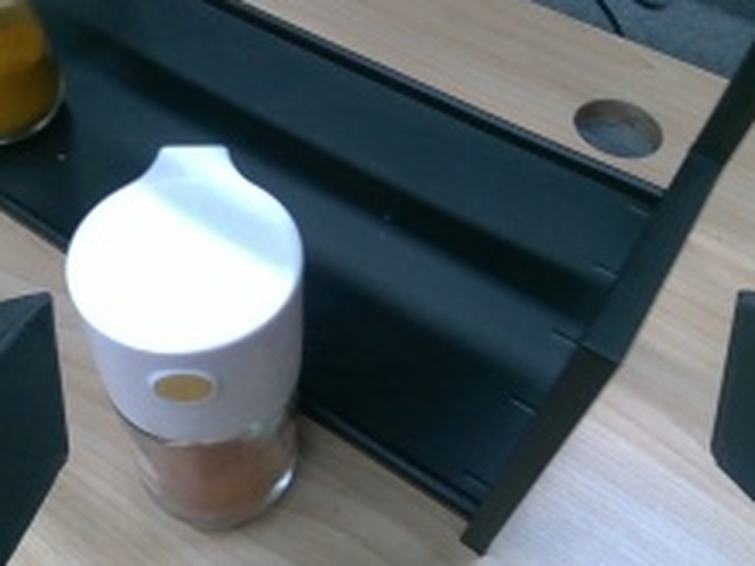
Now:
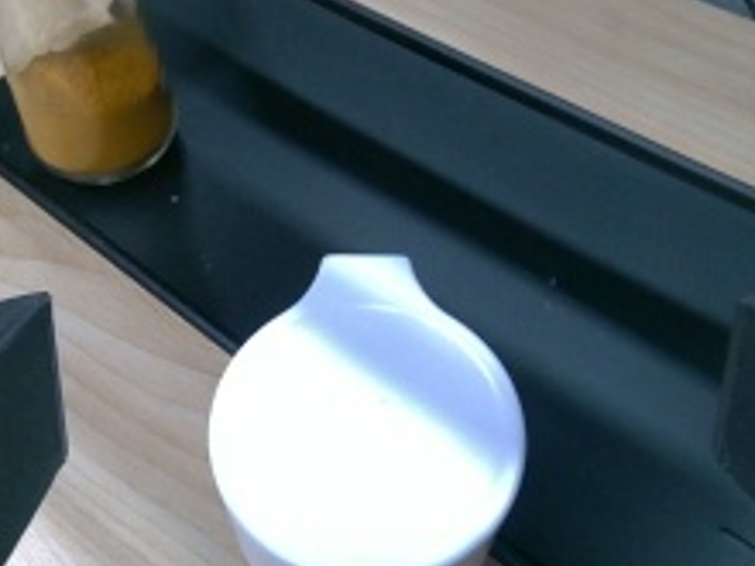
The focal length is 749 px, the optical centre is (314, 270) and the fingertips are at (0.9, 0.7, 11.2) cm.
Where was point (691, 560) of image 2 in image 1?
[484, 418]
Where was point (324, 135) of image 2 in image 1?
[196, 104]
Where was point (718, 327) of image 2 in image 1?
[522, 250]
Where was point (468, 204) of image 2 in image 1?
[318, 158]
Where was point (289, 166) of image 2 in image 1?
[165, 129]
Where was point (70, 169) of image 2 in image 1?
out of view
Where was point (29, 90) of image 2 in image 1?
out of view
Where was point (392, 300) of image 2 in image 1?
[213, 175]
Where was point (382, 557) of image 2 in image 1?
[197, 336]
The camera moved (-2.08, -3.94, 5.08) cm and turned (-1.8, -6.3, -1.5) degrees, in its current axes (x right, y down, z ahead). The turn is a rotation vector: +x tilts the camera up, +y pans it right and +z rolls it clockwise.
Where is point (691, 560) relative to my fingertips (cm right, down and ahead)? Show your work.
Same point in image 1: (484, 418)
Lens distortion: small
With the camera's turn undone = (484, 418) rotated by (1.8, 6.3, 1.5) degrees = (568, 404)
Disparity in y = 404 − 560 = -156 px
Pixels from centre = 404 − 270 = 134 px
Depth = (focal length × move down − pixels from centre × move ahead) / disparity = (749 × (-3.94) − 134 × 5.08) / (-156) = (-2951.06 − 680.72) / (-156) = -3631.78 / (-156) = 23.3 cm
Right of the camera = (x − centre x) × depth / focal length = (691 − 314) × 23.3 / 749 = 11.7 cm
Down from the camera = (y − centre y) × depth / focal length = (560 − 270) × 23.3 / 749 = 9.0 cm
From the fingertips = (right, down, depth) − fingertips = (11.7, 9.0, 23.3) − (0.9, 0.7, 11.2) = (10.8, 8.3, 12.1) cm
Between the fingers? no
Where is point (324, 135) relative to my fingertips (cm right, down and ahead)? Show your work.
Same point in image 1: (196, 104)
Lens distortion: small
With the camera's turn undone = (196, 104) rotated by (1.8, 6.3, 1.5) degrees = (283, 79)
Disparity in y = 79 − 135 = -56 px
Pixels from centre = 79 − 270 = -191 px
Depth = (focal length × move down − pixels from centre × move ahead) / disparity = (749 × (-3.94) − (-191) × 5.08) / (-56) = (-2951.06 − (-970.28)) / (-56) = -1980.78 / (-56) = 35.4 cm
Right of the camera = (x − centre x) × depth / focal length = (324 − 314) × 35.4 / 749 = 0.5 cm
Down from the camera = (y − centre y) × depth / focal length = (135 − 270) × 35.4 / 749 = -6.4 cm
From the fingertips = (right, down, depth) − fingertips = (0.5, -6.4, 35.4) − (0.9, 0.7, 11.2) = (-0.4, -7.1, 24.2) cm
Between the fingers? no
